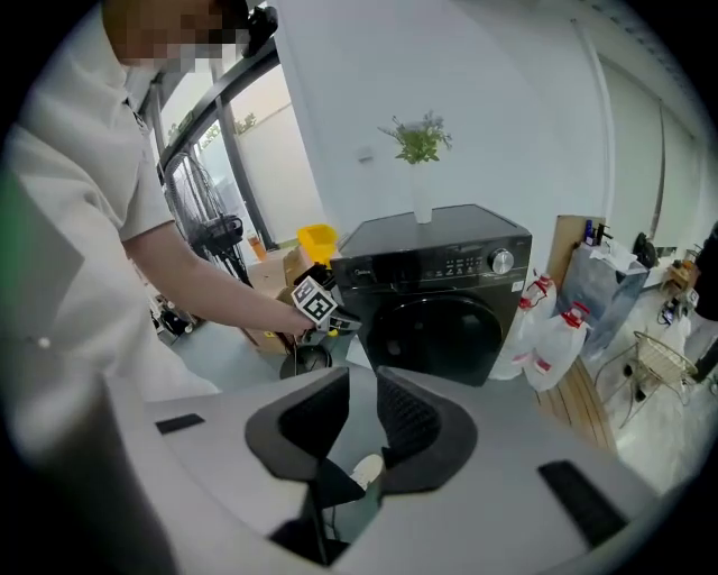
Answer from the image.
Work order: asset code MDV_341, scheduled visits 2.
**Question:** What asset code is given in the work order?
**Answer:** The asset code is MDV_341.

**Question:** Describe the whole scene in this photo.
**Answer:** A person in a white short-sleeved top stands at the left, reaching toward a black front-loading washing machine with a hand-held device that has a black-and-white marker on it. Two dark gripper fingers are in the foreground, and there are white jugs with red caps to the right of the machine. The room has pale walls, tall windows on the left and assorted items on the floor.

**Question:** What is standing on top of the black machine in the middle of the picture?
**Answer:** It is a white vase with a green leafy plant in it.

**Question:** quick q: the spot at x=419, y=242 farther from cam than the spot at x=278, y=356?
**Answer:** no

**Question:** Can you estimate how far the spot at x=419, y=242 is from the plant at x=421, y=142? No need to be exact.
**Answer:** 320mm

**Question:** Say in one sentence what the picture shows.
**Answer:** A wide-angle view past two dark gripper fingers shows a person in white reaching toward a black washing machine in a bright room.

